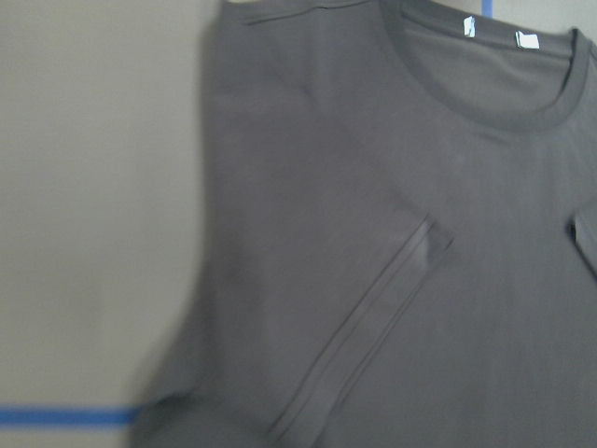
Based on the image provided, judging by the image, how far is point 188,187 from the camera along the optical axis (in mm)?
259

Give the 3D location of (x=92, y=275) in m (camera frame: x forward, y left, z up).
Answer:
(0.234, 0.111, -0.027)

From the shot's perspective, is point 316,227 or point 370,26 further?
point 370,26

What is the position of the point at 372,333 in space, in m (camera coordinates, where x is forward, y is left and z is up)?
(0.267, -0.045, -0.066)

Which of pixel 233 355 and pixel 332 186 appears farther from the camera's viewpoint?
pixel 332 186

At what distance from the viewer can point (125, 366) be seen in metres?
0.229

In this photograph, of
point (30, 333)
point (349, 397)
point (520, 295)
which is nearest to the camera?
point (30, 333)

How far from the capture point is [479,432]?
10.71 inches

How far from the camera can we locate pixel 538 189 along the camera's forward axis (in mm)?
332

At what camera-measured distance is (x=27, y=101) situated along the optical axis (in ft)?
0.803

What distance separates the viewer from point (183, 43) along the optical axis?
27.9 centimetres

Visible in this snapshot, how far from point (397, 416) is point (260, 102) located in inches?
8.45

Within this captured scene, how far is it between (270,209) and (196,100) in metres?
0.084

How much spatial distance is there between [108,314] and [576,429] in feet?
1.015

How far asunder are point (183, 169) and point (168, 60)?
7.3 centimetres

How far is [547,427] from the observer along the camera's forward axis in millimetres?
286

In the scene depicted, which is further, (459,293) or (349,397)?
(459,293)

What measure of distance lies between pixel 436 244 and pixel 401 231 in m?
0.027

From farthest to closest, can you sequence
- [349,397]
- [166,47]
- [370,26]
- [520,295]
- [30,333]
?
[370,26] → [520,295] → [166,47] → [349,397] → [30,333]

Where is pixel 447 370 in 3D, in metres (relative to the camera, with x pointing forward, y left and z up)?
(0.276, -0.094, -0.091)

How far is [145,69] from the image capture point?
268 mm

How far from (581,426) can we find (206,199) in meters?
0.293

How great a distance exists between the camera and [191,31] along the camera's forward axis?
11.13 inches
